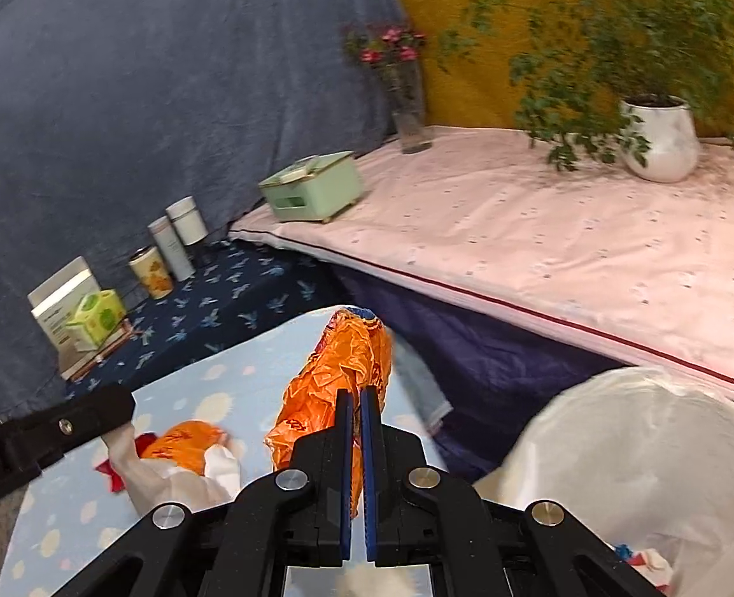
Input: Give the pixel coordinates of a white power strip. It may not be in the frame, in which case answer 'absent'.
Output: absent
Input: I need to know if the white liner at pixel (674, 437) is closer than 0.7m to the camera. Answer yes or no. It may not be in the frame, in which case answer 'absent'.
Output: Yes.
